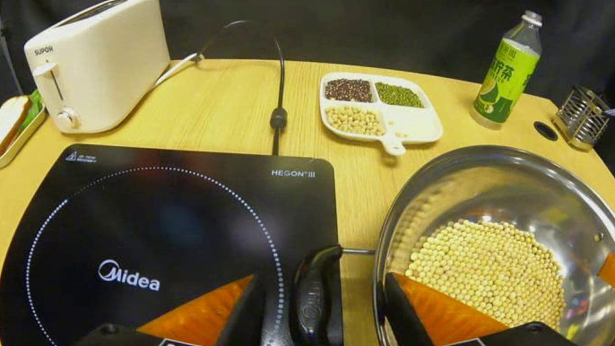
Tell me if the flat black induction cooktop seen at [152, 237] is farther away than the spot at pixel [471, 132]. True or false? false
